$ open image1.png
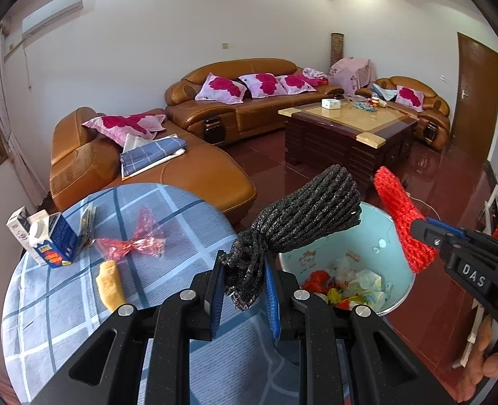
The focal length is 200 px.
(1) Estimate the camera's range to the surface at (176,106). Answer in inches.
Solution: Roughly 75.7 inches.
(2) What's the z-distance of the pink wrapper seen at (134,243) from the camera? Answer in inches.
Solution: Its depth is about 10.5 inches.
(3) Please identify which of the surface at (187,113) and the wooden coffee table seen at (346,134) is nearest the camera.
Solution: That's the wooden coffee table seen at (346,134).
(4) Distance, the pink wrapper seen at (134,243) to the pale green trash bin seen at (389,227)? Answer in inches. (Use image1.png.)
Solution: Close to 16.6 inches.
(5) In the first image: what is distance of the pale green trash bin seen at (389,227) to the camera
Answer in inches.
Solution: Looks like 11.7 inches.
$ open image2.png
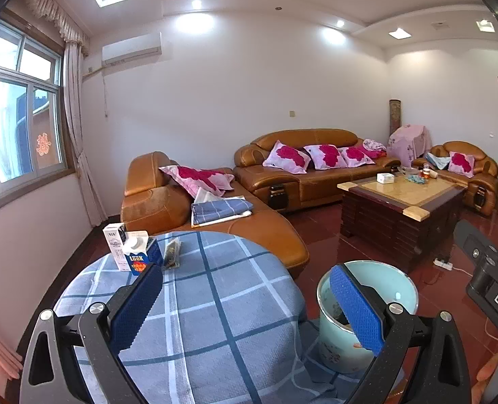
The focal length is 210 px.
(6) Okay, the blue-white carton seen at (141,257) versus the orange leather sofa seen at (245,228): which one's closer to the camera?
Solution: I'd say the blue-white carton.
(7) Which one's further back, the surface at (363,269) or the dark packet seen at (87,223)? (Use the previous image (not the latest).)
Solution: Farther: the surface at (363,269)
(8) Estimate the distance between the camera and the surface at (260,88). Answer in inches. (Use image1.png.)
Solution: Around 82.1 inches.
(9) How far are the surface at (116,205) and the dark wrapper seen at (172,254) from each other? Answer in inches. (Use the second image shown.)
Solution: My estimate is 97.0 inches.
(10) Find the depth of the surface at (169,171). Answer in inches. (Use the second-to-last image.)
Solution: The surface at (169,171) sits about 35.7 inches away.
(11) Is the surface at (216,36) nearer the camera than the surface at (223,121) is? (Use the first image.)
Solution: no
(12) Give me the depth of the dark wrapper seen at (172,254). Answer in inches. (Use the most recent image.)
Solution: The dark wrapper seen at (172,254) sits about 20.6 inches away.
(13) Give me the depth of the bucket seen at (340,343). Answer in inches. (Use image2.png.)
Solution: Depth: 11.7 inches.
